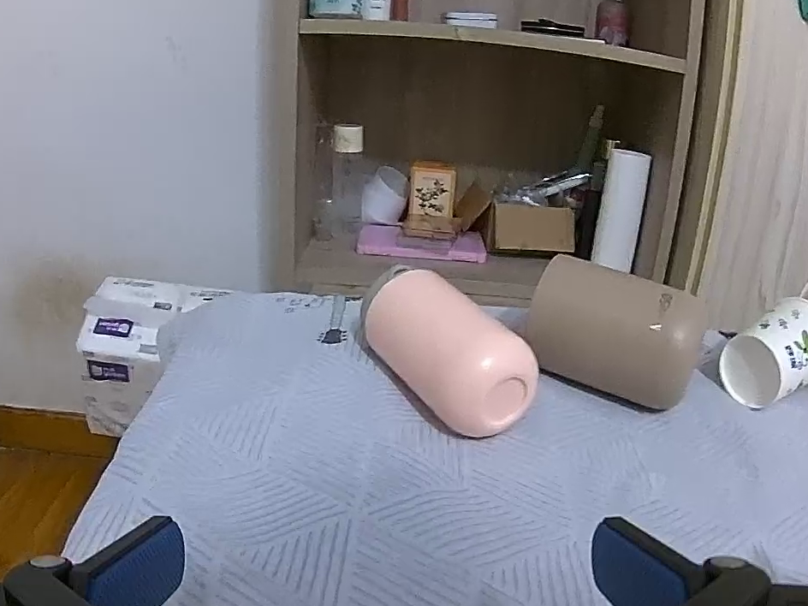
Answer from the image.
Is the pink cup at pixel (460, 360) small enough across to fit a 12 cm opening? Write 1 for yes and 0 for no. 1
